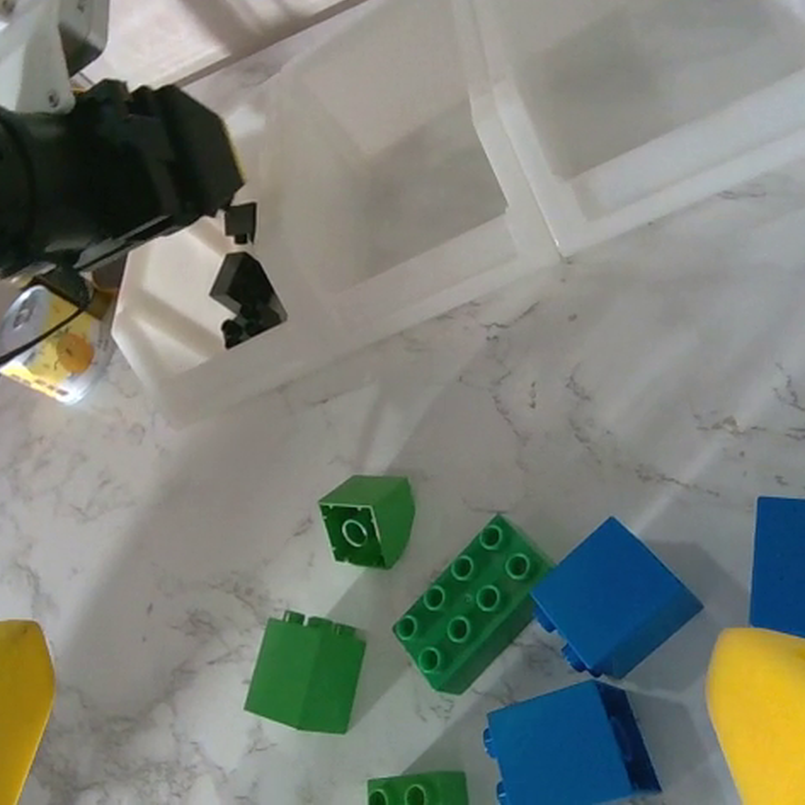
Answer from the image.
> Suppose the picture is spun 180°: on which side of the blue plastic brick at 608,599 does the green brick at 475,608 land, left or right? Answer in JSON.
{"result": "right"}
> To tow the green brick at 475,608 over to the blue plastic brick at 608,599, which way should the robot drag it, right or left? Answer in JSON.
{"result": "right"}
